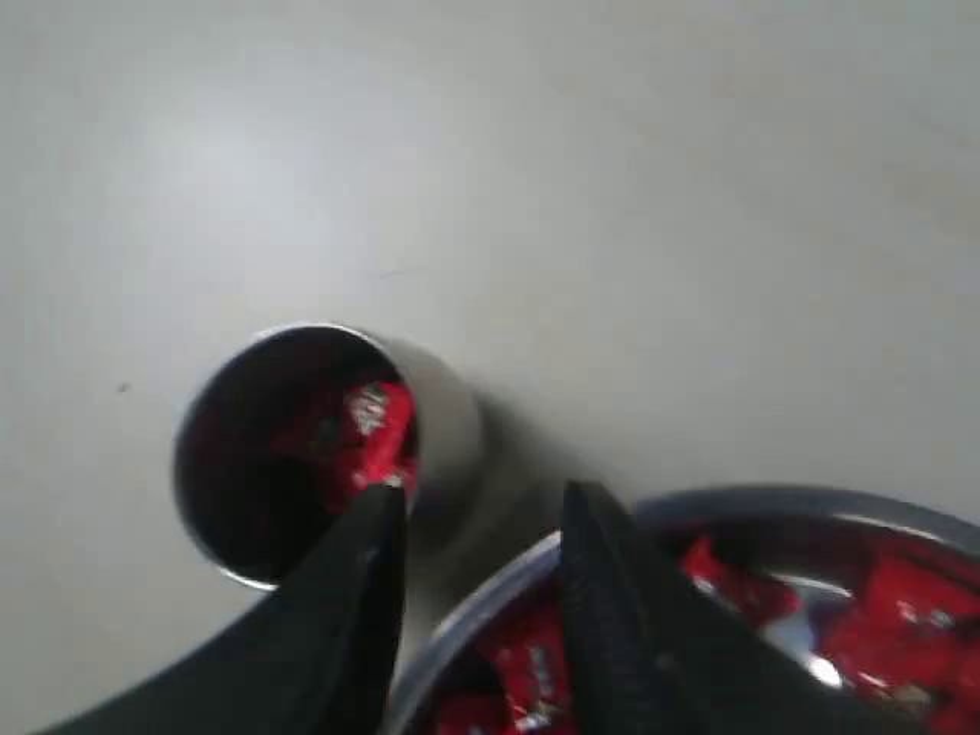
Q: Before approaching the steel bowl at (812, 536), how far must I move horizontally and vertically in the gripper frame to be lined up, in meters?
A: Move the gripper 0.087 meters right and 0.048 meters down.
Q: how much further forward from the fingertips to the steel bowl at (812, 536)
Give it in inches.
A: That'd be 2.7 inches.
